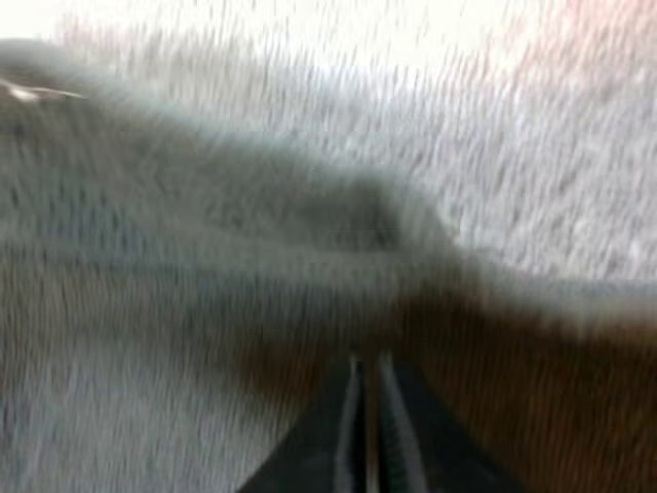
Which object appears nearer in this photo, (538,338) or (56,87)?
(538,338)

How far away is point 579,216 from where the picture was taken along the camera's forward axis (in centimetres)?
14.5

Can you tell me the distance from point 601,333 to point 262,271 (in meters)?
0.08

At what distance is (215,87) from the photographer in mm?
158

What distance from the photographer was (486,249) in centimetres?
14.0

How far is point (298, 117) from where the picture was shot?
0.15m

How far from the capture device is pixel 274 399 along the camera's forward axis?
0.15m

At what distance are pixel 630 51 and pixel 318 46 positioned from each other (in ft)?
0.25

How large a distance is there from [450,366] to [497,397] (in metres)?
0.01

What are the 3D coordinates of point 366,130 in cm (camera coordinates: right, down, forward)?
(0.7, -2.9, 14.7)

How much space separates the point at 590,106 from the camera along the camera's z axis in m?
0.16

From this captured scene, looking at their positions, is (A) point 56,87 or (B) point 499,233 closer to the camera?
(B) point 499,233

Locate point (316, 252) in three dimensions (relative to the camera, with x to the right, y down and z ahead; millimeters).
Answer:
(-5, -1, 149)

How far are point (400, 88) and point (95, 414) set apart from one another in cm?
11.5

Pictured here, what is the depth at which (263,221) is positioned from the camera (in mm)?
154

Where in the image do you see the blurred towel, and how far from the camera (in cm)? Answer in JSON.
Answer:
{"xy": [185, 307], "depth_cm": 15.8}

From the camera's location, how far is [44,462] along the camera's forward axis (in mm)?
197
